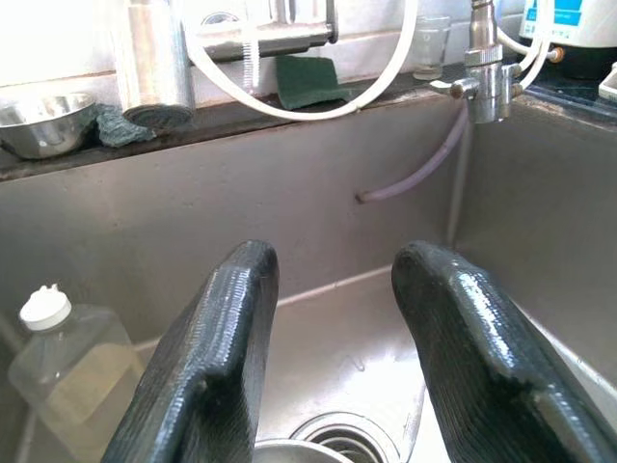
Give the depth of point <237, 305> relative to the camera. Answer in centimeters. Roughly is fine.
I'd say 7 centimeters.

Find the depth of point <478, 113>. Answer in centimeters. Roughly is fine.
28 centimeters from the camera.

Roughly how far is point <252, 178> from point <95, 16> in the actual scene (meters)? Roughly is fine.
About 0.18 meters apart.

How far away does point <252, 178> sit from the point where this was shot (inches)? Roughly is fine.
Around 15 inches.

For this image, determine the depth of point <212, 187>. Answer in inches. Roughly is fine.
Estimated at 14 inches.

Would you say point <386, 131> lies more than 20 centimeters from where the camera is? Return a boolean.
True

